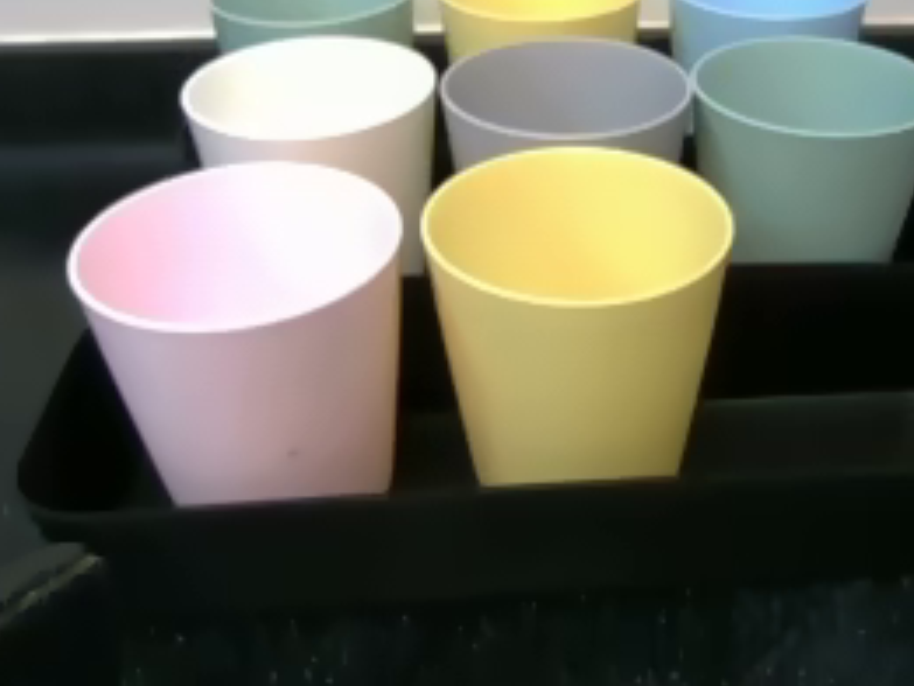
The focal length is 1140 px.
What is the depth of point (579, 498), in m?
0.271
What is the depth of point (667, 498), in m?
0.274
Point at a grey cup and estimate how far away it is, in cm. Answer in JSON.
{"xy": [569, 92], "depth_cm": 38.6}
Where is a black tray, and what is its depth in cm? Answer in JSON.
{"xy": [887, 432], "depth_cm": 34.9}
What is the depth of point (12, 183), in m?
0.488
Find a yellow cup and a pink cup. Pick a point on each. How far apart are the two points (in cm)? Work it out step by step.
Yellow cup: at (576, 232), depth ~ 31.2 cm
Pink cup: at (236, 285), depth ~ 30.1 cm
Offset in the image plane ~ 9.1 cm
Depth offset = 31.2 - 30.1 = 1.1 cm
Distance = sqrt(offset in the image plane**2 + depth offset**2) = sqrt(9.1**2 + 1.1**2) = 9.2 cm
